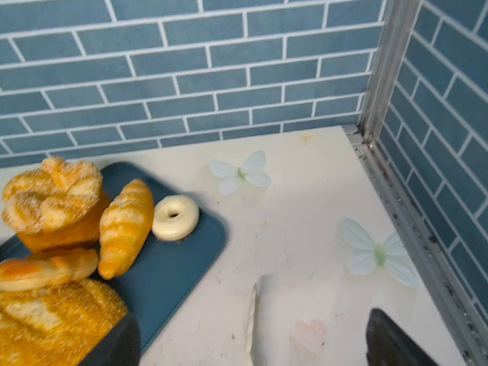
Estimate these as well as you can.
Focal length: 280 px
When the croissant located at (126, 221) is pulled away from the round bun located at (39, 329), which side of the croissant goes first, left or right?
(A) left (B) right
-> (B) right
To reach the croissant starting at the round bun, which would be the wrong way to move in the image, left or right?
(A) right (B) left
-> (B) left
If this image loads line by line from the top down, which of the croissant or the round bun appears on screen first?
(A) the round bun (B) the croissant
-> (B) the croissant
